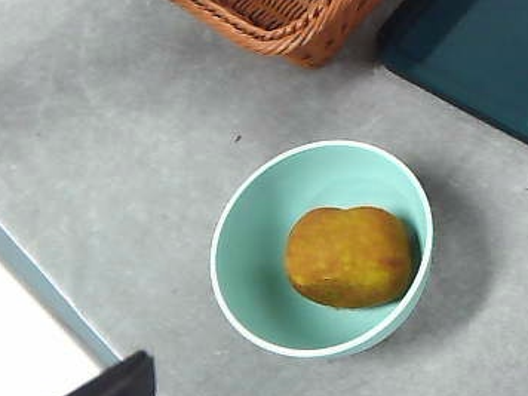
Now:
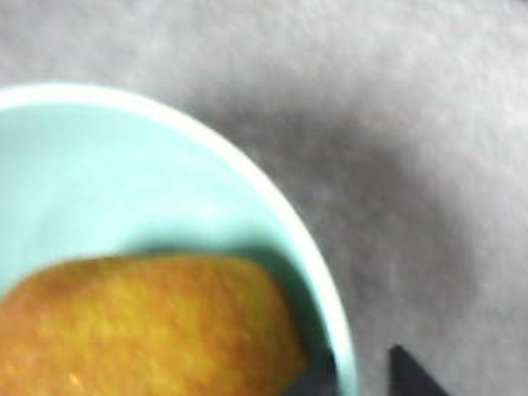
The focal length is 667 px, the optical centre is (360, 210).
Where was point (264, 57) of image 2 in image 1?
[412, 153]
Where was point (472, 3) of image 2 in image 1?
[504, 142]
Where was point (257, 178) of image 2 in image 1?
[409, 176]
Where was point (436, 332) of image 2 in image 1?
[467, 269]
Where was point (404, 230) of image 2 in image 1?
[460, 227]
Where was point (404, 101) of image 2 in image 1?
[469, 177]
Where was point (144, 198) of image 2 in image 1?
[356, 195]
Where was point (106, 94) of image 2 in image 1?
[363, 144]
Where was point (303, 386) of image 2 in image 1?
on the gripper
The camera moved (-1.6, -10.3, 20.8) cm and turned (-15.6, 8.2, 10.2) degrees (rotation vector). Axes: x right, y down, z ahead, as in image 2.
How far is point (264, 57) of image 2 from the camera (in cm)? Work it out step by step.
Match in image 1: (412, 153)
Lens distortion: small
Corrected for the turn = (412, 153) rotated by (15.6, -8.2, -10.2) degrees = (288, -39)
Disparity in y = -39 - 57 = -96 px
Pixels from centre = -39 - 210 = -249 px
Depth = (focal length * move down - pixels from centre * move ahead) / disparity = (667 * (-10.3) - (-249) * 20.8) / (-96) = (-6870.1 - (-5179.2)) / (-96) = -1690.9 / (-96) = 17.6 cm
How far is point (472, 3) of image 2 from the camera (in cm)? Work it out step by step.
Match in image 1: (504, 142)
Lens distortion: small
Corrected for the turn = (504, 142) rotated by (15.6, -8.2, -10.2) degrees = (381, -66)
Disparity in x = 381 - 472 = -91 px
Pixels from centre = 381 - 360 = 21 px
Depth = (focal length * move right - pixels from centre * move ahead) / disparity = (667 * (-1.6) - 21 * 20.8) / (-91) = (-1067.2 - 436.8) / (-91) = -1504 / (-91) = 16.5 cm
